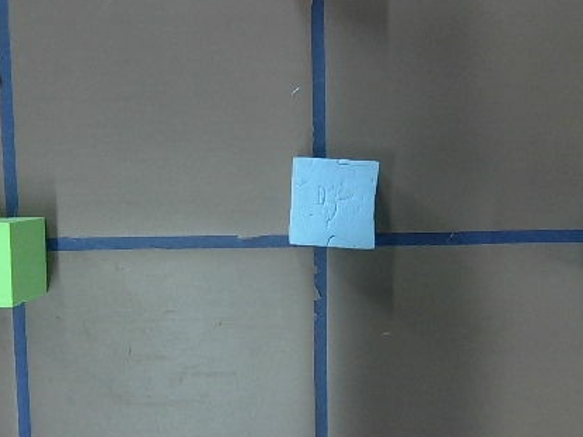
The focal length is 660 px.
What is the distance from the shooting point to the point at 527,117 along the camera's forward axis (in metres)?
0.493

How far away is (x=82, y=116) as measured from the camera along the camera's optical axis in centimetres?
50.4

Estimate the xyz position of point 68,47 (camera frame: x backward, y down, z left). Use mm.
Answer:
(-500, -128, 167)

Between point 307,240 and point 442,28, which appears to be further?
point 442,28

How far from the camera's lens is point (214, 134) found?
502 mm

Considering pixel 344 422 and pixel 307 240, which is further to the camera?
pixel 344 422

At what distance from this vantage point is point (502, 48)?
1.604ft

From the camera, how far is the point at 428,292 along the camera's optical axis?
0.506m

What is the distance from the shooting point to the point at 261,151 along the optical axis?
502 mm

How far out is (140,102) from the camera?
502 mm

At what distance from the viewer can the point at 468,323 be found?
0.507 m

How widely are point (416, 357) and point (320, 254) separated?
11.0cm

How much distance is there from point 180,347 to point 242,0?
0.877 feet

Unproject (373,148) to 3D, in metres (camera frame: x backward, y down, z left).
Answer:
(-0.499, -0.052, -0.062)

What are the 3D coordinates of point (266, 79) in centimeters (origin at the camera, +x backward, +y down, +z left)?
(-49.7, -10.3, 1.8)

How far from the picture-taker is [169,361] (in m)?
0.516

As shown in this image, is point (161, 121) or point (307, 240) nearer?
point (307, 240)

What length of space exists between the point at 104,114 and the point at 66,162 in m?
0.047

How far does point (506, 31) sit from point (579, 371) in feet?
0.867

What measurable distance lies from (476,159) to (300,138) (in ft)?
0.436

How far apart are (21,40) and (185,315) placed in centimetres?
24.1
